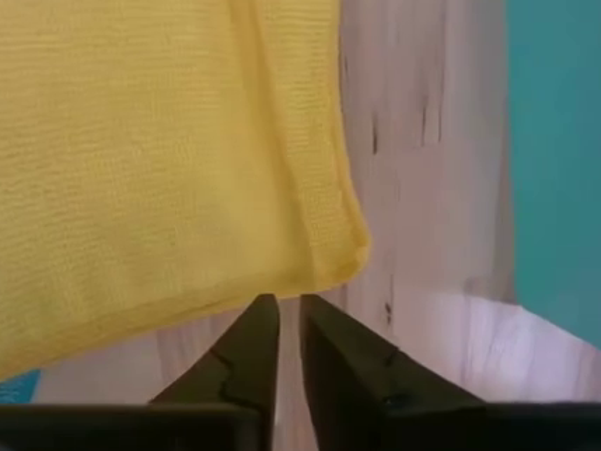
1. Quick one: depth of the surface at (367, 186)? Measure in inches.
7.0 in
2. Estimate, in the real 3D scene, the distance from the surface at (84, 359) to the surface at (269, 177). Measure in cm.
7.9 cm
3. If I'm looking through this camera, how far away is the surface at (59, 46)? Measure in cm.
10.5 cm
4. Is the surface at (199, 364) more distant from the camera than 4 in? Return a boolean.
false
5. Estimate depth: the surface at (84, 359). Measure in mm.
124 mm
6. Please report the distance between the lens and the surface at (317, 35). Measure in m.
0.147 m
